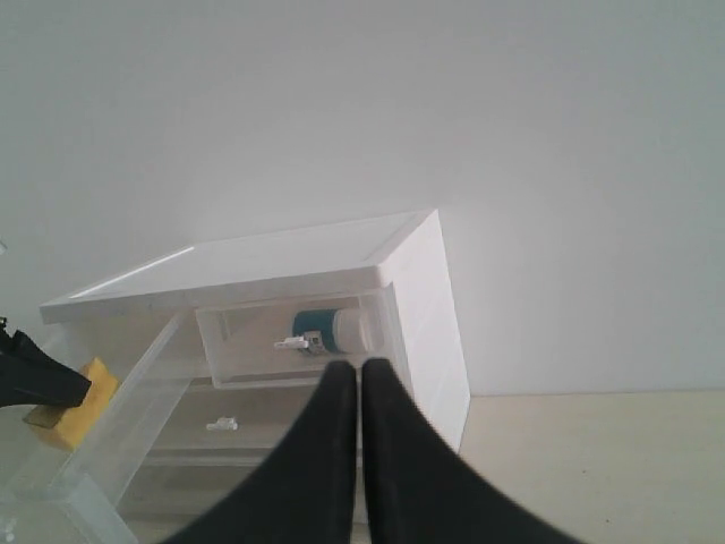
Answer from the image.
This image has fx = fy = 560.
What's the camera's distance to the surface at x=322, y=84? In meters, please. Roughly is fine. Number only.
0.64
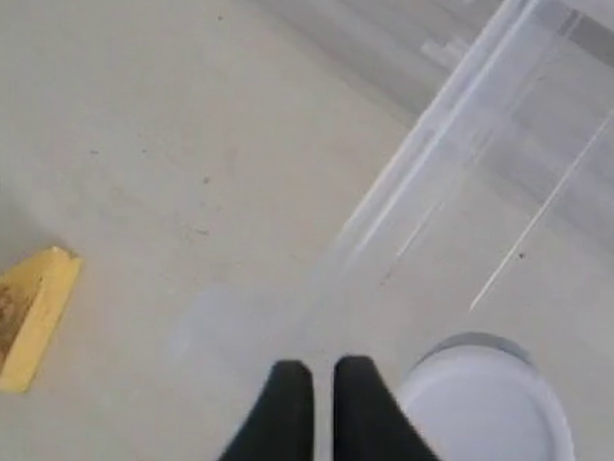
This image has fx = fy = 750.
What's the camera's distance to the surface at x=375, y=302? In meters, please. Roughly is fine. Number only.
0.37
